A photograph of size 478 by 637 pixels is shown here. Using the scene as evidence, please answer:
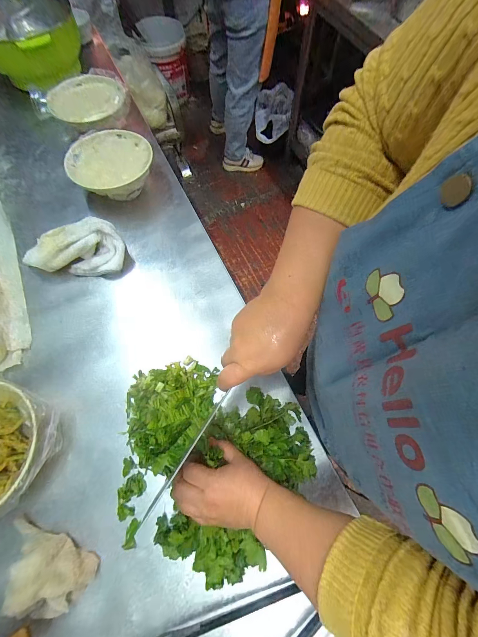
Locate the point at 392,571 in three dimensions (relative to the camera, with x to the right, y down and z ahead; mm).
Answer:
(118, 195, 213)

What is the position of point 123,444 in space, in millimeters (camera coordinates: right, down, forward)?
(-172, 189, 412)

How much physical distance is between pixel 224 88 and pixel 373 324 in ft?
6.008

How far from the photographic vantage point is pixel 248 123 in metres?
1.561

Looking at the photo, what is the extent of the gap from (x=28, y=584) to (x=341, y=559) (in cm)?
34.9

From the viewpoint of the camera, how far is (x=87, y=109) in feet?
2.021

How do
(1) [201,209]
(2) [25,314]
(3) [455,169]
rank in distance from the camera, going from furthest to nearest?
1. (1) [201,209]
2. (2) [25,314]
3. (3) [455,169]

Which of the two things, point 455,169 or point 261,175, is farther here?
point 261,175

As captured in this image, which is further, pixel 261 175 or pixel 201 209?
pixel 261 175

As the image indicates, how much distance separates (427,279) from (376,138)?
15.0 cm

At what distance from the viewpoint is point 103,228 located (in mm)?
497

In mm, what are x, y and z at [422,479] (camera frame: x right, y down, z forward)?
(105, 92, 157)

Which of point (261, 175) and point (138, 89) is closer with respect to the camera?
point (138, 89)

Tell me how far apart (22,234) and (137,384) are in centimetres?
39.3

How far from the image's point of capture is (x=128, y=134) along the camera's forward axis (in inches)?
23.15

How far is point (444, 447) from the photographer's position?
140 mm

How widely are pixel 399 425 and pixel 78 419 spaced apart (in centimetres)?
43.7

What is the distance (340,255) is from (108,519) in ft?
1.459

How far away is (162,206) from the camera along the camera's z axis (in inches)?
23.69

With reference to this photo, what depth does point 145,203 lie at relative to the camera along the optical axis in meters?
0.591

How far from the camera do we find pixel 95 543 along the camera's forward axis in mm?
367

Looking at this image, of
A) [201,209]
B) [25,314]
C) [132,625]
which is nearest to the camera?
[132,625]

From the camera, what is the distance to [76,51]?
0.712 meters
